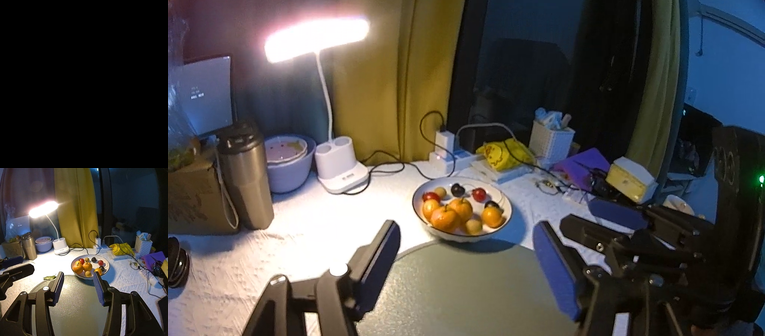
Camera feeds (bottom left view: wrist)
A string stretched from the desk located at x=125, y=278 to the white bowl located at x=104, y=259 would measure fourteen centimetres.
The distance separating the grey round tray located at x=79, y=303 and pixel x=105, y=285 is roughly nineteen centimetres.
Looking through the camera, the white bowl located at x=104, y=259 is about forty centimetres away.
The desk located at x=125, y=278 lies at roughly thirty-one centimetres from the camera.
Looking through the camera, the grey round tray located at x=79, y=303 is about twenty-two centimetres away.
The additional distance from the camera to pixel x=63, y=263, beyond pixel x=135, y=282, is fourteen centimetres.
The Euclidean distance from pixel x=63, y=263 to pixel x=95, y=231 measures twenty-eight centimetres.
